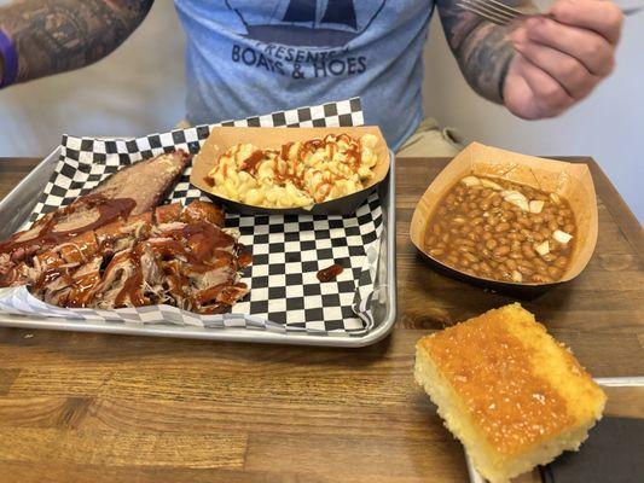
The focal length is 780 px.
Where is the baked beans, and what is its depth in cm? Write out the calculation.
Position in the image: (502, 231)
Edges: (429, 220), (574, 242)
Apparent span = √((574 − 429)² + (242 − 220)²) = 147 px
Actual span ≈ 9.9 cm
Distance from the camera = focal length × actual span ÷ apparent span = 780 × 9.9 ÷ 147 = 52.5 cm
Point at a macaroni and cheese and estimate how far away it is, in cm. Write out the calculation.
Position in the image: (295, 172)
Edges: (213, 181), (377, 159)
Apparent span = √((377 − 213)² + (181 − 159)²) = 165 px
Actual span ≈ 12.4 cm
Distance from the camera = focal length × actual span ÷ apparent span = 780 × 12.4 ÷ 165 = 58.6 cm
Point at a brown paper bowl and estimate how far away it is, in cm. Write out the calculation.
Position in the image: (277, 140)
Edges: (195, 159), (388, 169)
Apparent span = √((388 − 195)² + (169 − 159)²) = 193 px
Actual span ≈ 15.2 cm
Distance from the camera = focal length × actual span ÷ apparent span = 780 × 15.2 ÷ 193 = 61.4 cm
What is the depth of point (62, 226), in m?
0.553
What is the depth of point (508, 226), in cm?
53.1
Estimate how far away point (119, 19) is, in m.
0.686
